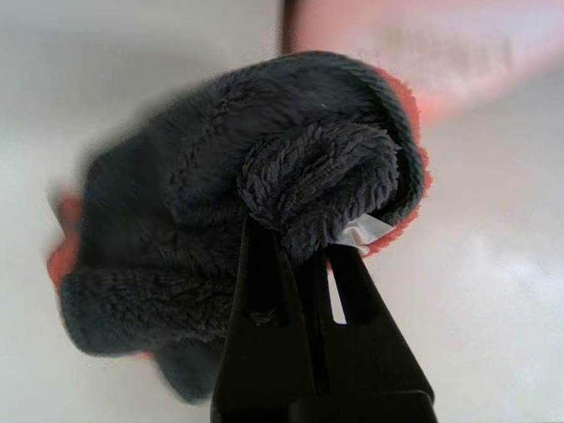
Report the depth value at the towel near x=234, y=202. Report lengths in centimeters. 12.4 centimeters
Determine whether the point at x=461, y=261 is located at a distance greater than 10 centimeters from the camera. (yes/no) Yes
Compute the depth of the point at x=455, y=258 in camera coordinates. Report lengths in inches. 9.9 inches
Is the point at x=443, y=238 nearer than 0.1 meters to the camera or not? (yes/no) No
